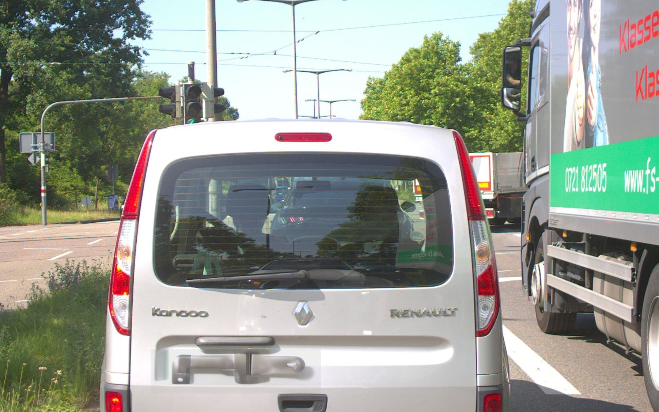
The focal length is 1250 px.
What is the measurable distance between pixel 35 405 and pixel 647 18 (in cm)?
452

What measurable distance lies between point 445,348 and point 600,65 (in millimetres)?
5274

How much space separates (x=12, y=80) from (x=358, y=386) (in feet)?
233

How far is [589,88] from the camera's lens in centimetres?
1020

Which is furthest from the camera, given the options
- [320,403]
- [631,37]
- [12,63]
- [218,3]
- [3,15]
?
[3,15]

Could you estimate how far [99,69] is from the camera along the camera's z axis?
7265 cm

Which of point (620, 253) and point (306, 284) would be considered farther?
point (620, 253)

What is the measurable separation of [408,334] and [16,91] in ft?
233

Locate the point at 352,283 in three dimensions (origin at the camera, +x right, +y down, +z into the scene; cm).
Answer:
(9, 31, 499)

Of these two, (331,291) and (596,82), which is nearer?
(331,291)

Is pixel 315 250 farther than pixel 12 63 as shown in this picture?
No

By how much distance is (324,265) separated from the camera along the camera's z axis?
16.5ft

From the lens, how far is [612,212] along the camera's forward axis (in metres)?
9.16

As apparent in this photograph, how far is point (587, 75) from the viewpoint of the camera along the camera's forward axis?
406 inches

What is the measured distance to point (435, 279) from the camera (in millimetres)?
5057

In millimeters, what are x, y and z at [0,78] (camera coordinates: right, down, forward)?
(-18920, -7285, 71942)

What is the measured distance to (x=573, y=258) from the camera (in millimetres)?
11088

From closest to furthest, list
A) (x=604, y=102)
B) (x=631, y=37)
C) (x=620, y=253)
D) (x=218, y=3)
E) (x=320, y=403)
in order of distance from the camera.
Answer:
(x=320, y=403), (x=631, y=37), (x=604, y=102), (x=620, y=253), (x=218, y=3)

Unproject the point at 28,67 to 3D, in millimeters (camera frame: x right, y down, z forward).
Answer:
(-16228, -7421, 67349)

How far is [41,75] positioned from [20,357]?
215 ft

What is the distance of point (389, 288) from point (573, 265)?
6.80 m

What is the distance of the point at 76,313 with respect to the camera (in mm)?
12048

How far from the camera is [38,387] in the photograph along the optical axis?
782 cm
